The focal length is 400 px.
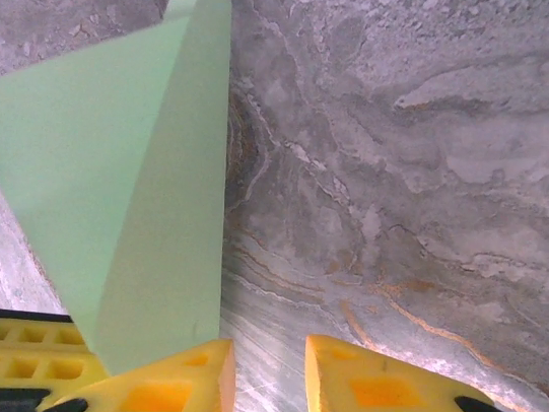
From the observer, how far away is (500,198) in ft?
0.295

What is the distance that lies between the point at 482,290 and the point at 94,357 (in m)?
0.119

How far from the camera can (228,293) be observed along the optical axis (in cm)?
15.8

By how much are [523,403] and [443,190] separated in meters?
0.052

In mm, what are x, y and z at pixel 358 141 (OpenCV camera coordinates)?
(24, -18, 112)

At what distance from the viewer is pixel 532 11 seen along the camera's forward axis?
0.082m

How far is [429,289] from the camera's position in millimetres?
104

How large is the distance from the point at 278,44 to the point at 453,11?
53 mm

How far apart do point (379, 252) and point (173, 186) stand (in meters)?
0.064

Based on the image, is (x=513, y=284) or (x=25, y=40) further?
(x=25, y=40)

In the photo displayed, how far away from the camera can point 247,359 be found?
0.509ft

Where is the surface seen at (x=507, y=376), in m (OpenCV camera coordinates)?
(0.055, 0.040, 0.093)

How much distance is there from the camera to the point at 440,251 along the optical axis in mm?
100

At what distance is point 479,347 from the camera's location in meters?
0.097

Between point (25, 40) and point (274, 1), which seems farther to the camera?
point (25, 40)

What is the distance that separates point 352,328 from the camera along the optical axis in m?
0.121

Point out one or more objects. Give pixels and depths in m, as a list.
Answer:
- paper plane (133, 196): 0.115 m

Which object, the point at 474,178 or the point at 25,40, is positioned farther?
the point at 25,40
